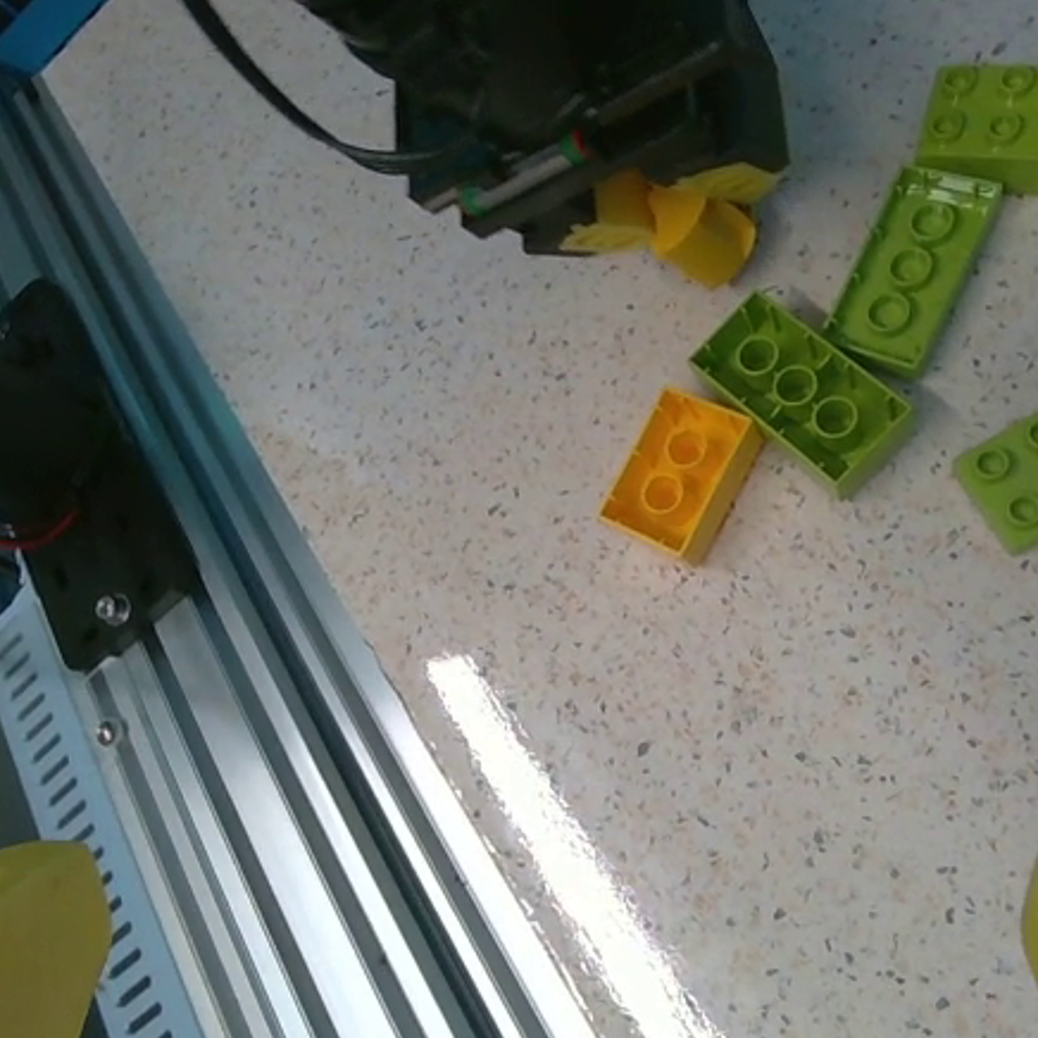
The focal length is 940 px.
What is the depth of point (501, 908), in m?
0.301
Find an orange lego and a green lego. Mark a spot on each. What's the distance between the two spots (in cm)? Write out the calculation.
Orange lego: pixel (682, 470), depth ≈ 29.1 cm
Green lego: pixel (805, 389), depth ≈ 29.3 cm
Offset across the image ≈ 4.7 cm
Depth offset = 29.3 - 29.1 = 0.2 cm
Straight-line distance = sqrt(offset across the image^2 + depth offset^2) = sqrt(4.7^2 + 0.2^2) = 4.7 cm
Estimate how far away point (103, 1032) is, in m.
0.348
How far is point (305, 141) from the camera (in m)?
0.419
